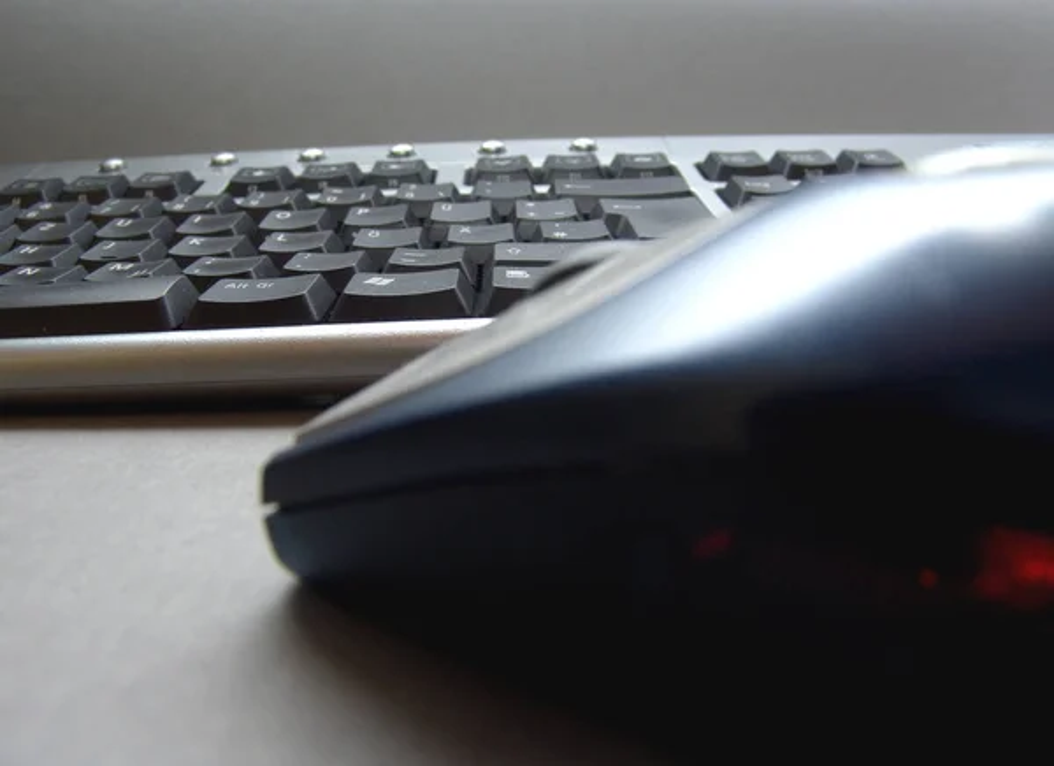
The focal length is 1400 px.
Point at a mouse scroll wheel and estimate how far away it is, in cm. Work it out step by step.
Position in the image: (580, 262)
Edge pixels: (534, 285), (640, 243)
Size in pixels = √((640 - 534)² + (285 - 243)²) = 114 px
Actual size ≈ 1.5 cm
Depth = focal length · actual size / size in pixels = 1400 · 1.5 / 114 = 18.4 cm
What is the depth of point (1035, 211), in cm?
15.1
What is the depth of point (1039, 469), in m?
0.139
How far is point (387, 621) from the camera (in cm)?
17.4
